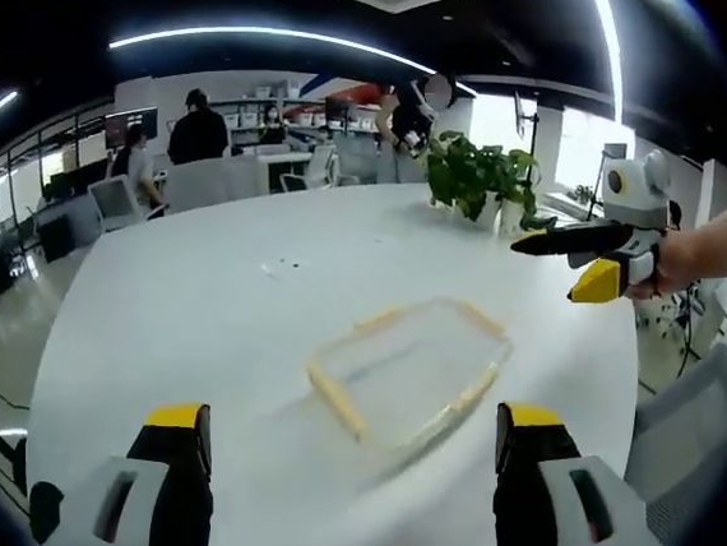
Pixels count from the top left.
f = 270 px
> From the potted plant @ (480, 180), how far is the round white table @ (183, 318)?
Close to 74.8 centimetres.
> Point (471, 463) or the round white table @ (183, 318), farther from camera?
The round white table @ (183, 318) is the farther one.
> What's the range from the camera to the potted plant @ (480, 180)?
Roughly 67.1 centimetres.
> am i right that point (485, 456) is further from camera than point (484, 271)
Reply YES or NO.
NO
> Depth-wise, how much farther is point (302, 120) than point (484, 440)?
Point (302, 120) is farther by 470.1 centimetres.
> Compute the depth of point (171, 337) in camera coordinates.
28.1 centimetres or so.
